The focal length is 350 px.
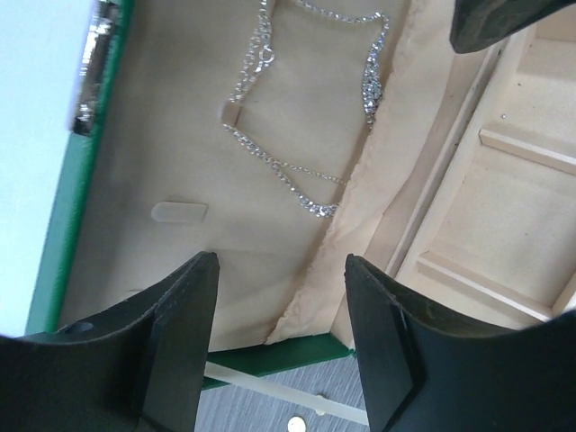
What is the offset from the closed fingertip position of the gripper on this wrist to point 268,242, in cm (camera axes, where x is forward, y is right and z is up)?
(1.9, -0.6, 0.7)

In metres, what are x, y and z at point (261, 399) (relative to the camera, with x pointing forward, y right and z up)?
(0.333, -0.026, -0.172)

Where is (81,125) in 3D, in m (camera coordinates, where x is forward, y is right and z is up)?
(0.087, -0.052, 0.023)

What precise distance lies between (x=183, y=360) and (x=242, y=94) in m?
0.091

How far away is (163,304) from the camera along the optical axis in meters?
0.090

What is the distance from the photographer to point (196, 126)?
0.123 m

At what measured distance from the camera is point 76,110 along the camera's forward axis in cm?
8.5

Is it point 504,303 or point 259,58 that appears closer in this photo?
point 259,58

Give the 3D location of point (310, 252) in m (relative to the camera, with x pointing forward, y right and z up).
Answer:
(0.192, 0.012, -0.019)

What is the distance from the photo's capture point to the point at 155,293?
0.097m

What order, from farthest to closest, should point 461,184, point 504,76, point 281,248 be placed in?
point 461,184
point 504,76
point 281,248

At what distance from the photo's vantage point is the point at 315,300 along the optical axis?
203mm

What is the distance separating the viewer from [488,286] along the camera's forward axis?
8.87 inches

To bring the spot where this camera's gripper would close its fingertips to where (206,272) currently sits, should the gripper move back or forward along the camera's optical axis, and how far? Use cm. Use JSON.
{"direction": "back", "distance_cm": 2.3}

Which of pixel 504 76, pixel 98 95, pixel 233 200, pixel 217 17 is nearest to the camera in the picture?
pixel 98 95

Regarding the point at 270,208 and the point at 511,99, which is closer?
the point at 270,208

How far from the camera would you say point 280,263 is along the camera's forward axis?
0.179 m

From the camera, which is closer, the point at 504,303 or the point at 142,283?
the point at 142,283

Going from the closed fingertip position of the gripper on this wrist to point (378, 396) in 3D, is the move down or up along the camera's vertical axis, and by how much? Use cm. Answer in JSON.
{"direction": "down", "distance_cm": 3.1}

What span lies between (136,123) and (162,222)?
37 mm

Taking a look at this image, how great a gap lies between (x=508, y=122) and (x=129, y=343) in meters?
0.246

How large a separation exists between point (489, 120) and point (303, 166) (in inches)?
5.38

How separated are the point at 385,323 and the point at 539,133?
7.68 inches

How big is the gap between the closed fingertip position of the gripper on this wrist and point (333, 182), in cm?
5.2

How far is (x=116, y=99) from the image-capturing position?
0.324ft

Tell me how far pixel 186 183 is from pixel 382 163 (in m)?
0.100

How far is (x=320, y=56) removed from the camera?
145mm
